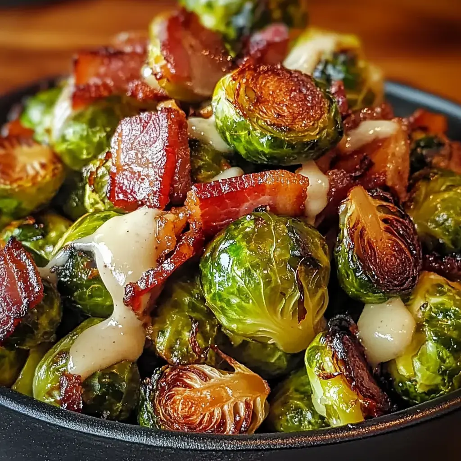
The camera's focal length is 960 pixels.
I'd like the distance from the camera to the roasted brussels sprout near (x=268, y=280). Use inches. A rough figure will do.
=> around 9 inches
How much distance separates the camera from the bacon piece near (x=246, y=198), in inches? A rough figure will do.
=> around 9 inches
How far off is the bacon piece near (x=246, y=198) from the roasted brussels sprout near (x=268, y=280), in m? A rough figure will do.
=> around 0.02 meters
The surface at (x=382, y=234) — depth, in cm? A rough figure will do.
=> around 24 centimeters
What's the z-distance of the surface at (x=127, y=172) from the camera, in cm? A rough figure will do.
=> around 25 centimeters
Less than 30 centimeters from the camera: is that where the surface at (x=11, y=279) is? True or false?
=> true
